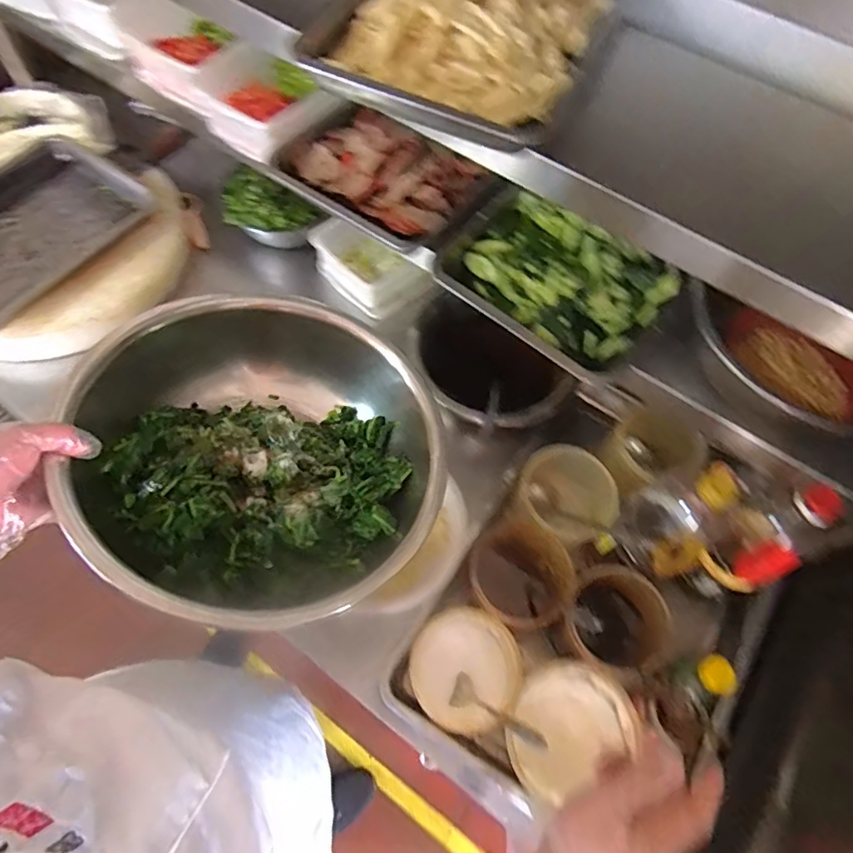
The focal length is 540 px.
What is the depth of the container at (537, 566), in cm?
72.7
